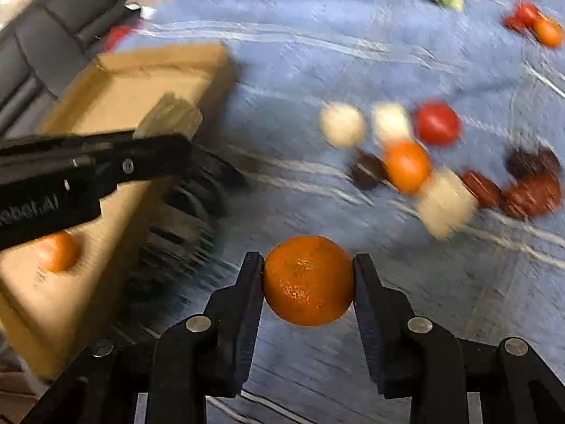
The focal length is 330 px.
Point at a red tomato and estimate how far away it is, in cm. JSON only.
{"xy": [438, 124], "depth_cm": 20.0}
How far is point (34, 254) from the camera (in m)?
0.226
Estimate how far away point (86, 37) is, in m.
0.866
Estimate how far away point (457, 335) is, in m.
0.150
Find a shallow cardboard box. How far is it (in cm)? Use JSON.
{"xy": [49, 317], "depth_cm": 18.9}
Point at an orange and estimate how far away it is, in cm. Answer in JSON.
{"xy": [308, 281], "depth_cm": 10.2}
